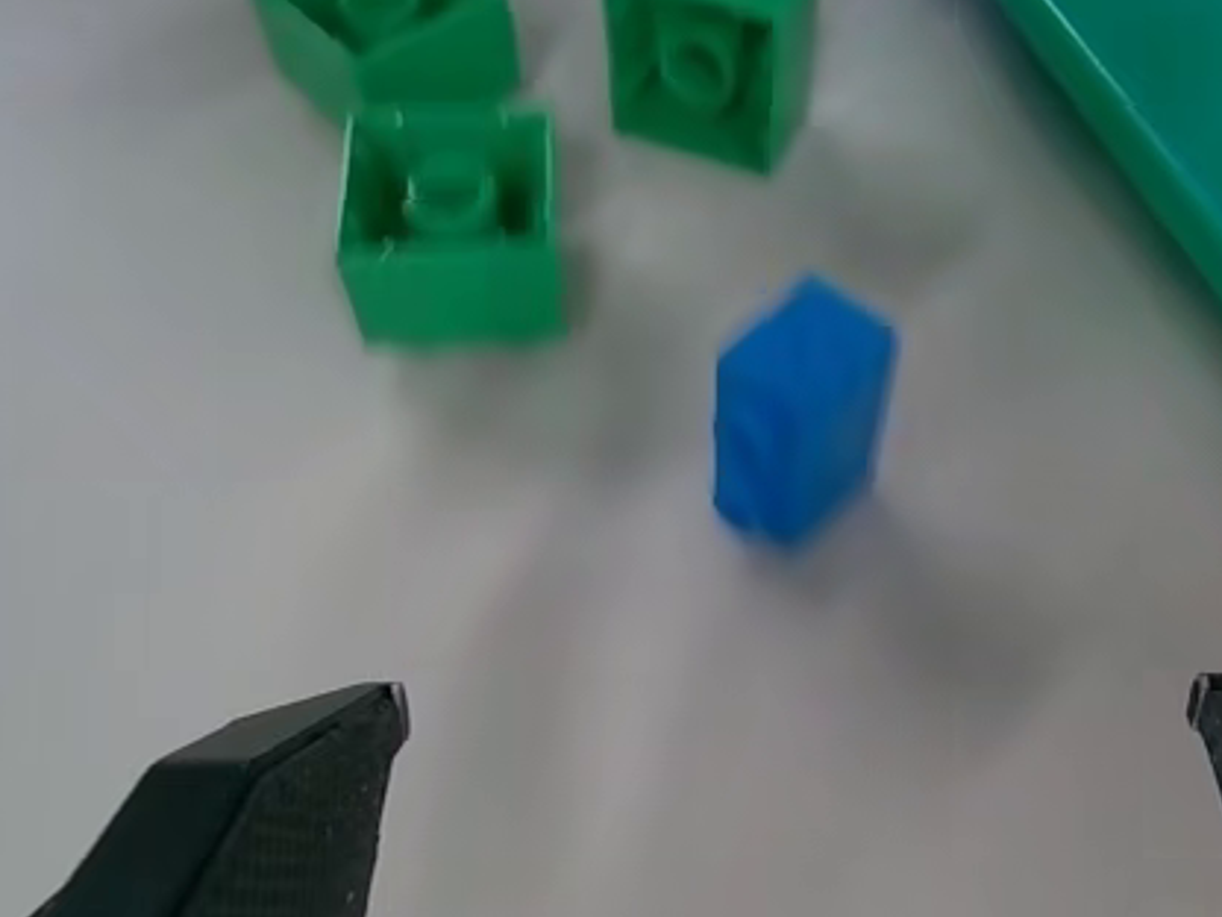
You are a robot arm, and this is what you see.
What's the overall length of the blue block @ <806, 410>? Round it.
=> 4 cm
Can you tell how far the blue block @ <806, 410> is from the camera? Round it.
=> 15 cm
